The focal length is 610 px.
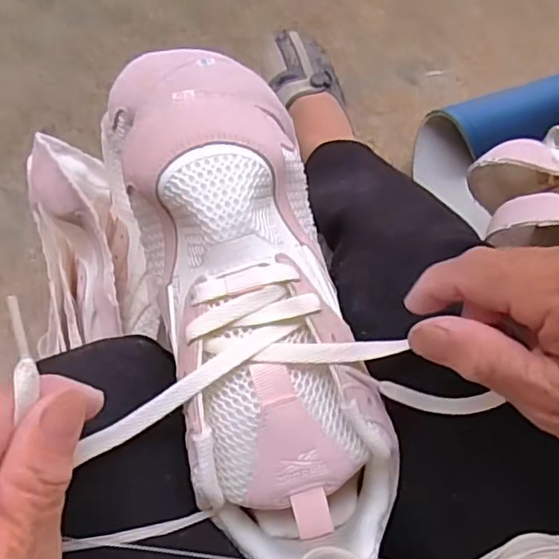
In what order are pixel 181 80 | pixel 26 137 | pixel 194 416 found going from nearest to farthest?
pixel 194 416
pixel 181 80
pixel 26 137

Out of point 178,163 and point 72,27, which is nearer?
point 178,163

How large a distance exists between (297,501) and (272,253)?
0.108 meters

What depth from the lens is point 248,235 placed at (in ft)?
0.854

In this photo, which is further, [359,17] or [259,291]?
[359,17]

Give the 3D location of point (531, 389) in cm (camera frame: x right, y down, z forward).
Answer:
(8.9, 3.9, 21.0)

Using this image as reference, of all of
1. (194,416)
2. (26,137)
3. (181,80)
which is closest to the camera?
(194,416)

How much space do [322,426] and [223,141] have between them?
0.130 meters

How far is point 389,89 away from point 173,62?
541mm

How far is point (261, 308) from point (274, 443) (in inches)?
2.27

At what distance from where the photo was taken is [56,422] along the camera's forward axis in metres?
0.192

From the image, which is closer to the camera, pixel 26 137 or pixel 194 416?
pixel 194 416

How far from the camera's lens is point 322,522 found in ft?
0.862

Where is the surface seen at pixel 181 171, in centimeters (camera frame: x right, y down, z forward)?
(-4.1, -4.5, 25.8)

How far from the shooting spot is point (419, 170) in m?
0.723

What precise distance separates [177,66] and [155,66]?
1.3cm

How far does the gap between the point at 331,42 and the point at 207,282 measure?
638 mm

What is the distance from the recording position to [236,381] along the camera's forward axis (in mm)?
260

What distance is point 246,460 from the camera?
0.859 ft

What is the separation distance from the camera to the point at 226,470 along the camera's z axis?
266 mm

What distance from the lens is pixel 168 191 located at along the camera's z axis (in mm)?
261

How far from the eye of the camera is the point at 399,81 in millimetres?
795

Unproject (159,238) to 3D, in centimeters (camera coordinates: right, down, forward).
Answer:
(-5.8, -2.0, 29.6)
